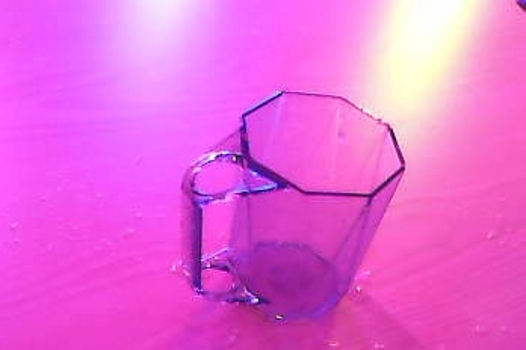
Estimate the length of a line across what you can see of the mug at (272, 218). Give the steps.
Real size ≈ 12.4 cm
Opposite edges: (233, 301), (331, 95)
Apparent size = √((331 − 233)² + (301 − 95)²) = 228 px
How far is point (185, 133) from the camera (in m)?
0.478
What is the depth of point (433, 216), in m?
0.476
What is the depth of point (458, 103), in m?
0.594
